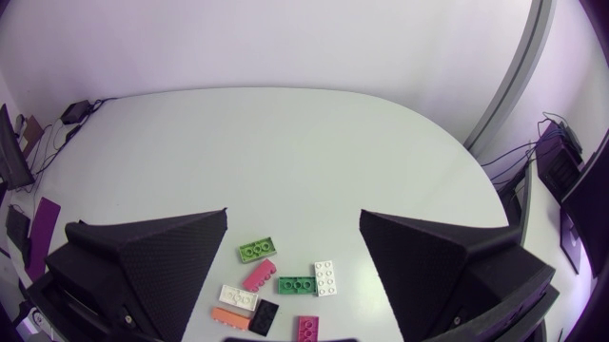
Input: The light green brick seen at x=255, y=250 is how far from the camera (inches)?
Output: Approximately 14.5 inches
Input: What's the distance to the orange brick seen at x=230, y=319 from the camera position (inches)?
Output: Approximately 10.6 inches
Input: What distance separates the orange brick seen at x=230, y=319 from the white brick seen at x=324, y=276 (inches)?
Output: Approximately 7.0 inches
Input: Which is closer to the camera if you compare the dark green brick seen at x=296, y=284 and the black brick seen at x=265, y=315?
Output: The black brick
